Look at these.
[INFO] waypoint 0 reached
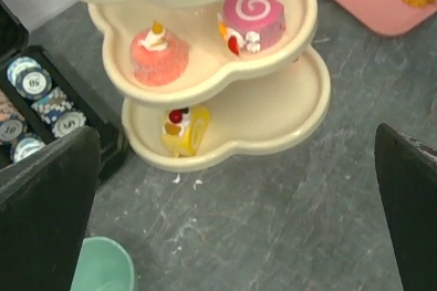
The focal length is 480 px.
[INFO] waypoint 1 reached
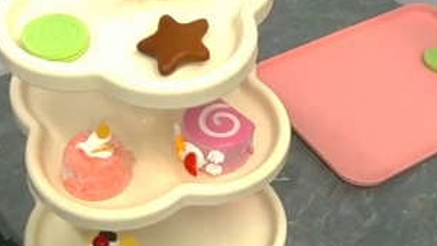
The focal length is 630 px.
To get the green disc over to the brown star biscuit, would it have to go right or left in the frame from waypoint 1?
Right
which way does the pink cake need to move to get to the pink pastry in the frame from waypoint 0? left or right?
Left
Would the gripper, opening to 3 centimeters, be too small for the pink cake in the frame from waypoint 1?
Yes
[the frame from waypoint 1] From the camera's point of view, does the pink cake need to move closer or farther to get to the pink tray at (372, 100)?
Farther
